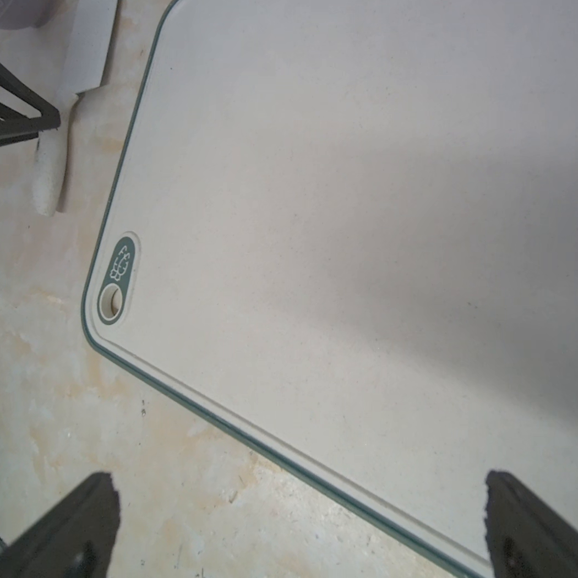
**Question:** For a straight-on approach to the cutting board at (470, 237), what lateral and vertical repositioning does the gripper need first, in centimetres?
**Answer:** 8.0 centimetres to the right, 1.5 centimetres up

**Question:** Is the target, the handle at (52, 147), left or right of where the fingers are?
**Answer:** left

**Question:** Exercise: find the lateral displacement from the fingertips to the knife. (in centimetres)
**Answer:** 21.1 centimetres to the left

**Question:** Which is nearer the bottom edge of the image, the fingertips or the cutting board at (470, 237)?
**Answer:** the fingertips

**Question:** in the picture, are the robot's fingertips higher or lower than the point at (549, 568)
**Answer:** higher

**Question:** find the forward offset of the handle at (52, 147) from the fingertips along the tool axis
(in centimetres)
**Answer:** approx. 28.8 centimetres

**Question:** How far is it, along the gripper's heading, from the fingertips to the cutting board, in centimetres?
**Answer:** approx. 10.4 centimetres

